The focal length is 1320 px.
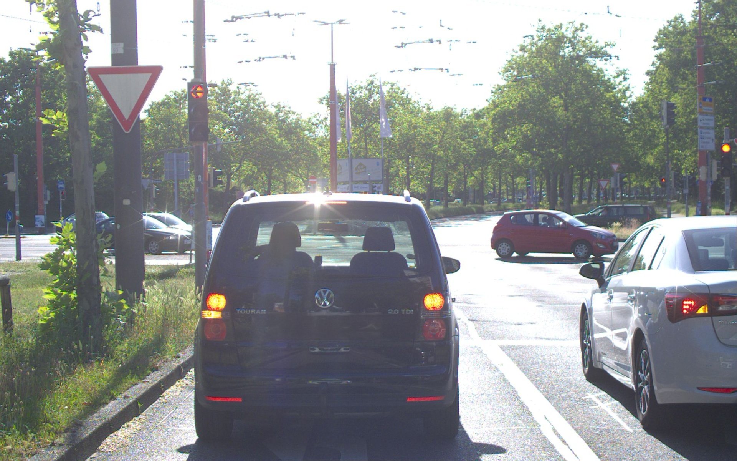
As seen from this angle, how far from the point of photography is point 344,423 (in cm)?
862

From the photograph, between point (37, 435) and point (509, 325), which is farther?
point (509, 325)

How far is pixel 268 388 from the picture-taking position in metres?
7.98

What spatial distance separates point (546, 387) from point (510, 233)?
98.7 feet

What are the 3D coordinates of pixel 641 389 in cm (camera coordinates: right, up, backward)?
(203, -120, -968)

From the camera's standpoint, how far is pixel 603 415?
981 centimetres

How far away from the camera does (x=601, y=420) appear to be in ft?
31.4

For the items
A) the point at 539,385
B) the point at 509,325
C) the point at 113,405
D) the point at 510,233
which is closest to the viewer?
the point at 113,405

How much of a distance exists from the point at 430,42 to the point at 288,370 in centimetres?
2281

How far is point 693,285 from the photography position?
332 inches

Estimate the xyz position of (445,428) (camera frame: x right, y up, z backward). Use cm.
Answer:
(50, -127, -828)

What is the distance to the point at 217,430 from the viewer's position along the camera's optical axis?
8119mm

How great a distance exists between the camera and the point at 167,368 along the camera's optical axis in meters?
11.3

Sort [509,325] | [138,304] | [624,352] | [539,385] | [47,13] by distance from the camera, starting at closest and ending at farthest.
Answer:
[624,352], [539,385], [47,13], [138,304], [509,325]

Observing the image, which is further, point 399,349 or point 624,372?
point 624,372

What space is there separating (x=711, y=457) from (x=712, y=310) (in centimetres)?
91

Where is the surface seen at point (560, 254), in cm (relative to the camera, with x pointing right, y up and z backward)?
(616, -92, -4173)

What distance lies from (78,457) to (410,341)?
2.08m

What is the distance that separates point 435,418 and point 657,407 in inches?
65.4

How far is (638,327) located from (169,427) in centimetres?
344

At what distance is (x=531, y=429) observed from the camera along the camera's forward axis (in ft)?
30.1

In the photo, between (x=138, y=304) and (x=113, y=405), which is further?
(x=138, y=304)

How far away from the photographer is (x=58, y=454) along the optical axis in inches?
296
